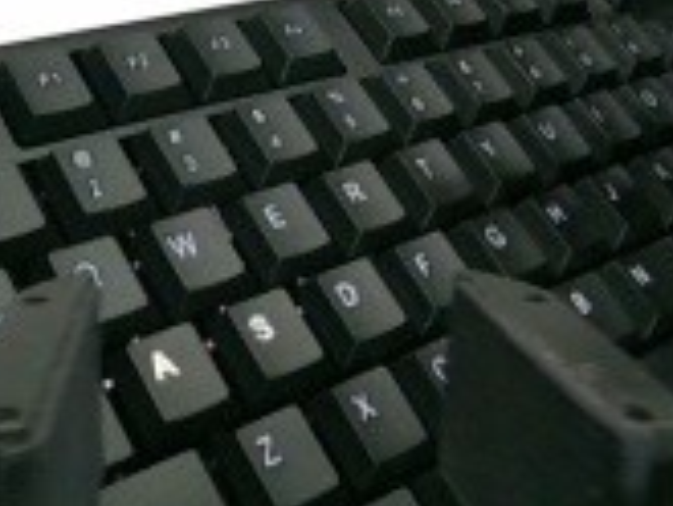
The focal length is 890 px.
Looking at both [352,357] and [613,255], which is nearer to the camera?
[352,357]

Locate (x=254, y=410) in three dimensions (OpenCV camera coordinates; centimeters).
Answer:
(-1.3, 2.6, 14.3)

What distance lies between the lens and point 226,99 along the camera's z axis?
177mm

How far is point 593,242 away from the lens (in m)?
0.191

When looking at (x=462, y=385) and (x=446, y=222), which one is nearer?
(x=462, y=385)

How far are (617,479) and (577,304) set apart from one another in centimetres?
11.0

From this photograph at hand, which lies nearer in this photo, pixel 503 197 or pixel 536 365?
pixel 536 365

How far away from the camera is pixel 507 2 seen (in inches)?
8.89

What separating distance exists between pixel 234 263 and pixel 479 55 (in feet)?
0.295

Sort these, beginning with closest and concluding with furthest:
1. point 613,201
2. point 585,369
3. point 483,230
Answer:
point 585,369 < point 483,230 < point 613,201

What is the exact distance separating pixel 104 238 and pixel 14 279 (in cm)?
1.6

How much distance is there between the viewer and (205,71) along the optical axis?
0.173 meters

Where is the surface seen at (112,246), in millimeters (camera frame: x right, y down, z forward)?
(-37, -1, 143)

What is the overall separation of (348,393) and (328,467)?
14 mm

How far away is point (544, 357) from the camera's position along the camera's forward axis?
0.084 meters

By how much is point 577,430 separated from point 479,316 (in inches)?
0.75

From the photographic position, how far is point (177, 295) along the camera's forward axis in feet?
0.473

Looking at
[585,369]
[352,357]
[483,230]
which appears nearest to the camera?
[585,369]

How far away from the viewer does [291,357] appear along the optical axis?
14.5 cm

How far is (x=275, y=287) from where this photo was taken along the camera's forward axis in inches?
6.18

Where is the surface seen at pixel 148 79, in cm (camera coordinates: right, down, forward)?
(-3.6, -3.3, 16.5)

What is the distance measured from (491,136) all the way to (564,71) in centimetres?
4.2

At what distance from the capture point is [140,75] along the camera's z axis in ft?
0.541
